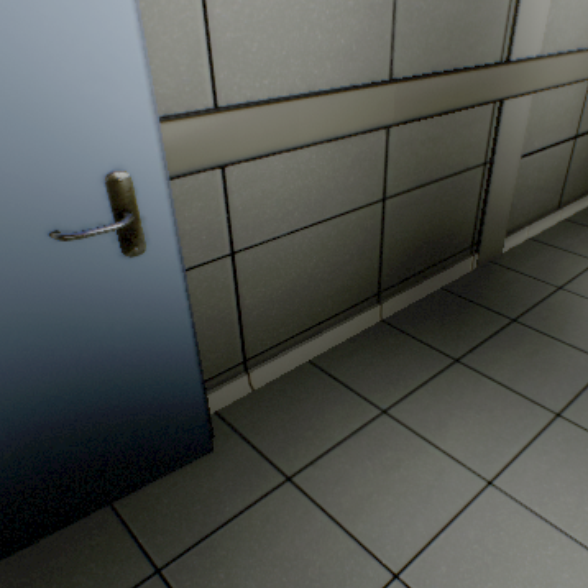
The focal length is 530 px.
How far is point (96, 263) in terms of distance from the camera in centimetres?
141

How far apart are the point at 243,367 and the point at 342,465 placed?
594mm

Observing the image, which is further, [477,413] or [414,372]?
[414,372]

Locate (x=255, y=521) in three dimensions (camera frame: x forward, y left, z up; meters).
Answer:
(1.69, 0.12, -0.75)

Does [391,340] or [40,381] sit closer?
[40,381]

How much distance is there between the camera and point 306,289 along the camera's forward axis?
7.45ft

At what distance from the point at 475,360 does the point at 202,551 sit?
1.44 m

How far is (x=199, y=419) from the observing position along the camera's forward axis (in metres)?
1.83

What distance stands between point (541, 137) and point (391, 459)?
230 centimetres

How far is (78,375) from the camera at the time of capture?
4.95 ft

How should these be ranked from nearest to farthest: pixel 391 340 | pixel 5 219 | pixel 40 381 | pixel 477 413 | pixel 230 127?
pixel 5 219 < pixel 40 381 < pixel 230 127 < pixel 477 413 < pixel 391 340

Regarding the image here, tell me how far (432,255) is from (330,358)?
87 cm

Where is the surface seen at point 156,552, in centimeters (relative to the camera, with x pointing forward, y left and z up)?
(162, 42, -80)

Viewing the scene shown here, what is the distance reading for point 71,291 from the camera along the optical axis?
1.41 m

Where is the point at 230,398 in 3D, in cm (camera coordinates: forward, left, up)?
(219, 25, -44)

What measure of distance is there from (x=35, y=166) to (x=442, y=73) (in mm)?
1709

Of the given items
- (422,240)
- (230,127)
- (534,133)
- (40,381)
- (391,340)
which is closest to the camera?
(40,381)

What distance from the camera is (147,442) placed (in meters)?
1.74

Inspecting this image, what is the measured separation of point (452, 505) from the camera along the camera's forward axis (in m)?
1.69

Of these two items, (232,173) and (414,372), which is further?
(414,372)

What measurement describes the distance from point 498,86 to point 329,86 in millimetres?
1093

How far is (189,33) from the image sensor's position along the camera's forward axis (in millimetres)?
1567

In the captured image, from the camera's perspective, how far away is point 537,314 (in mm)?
2672
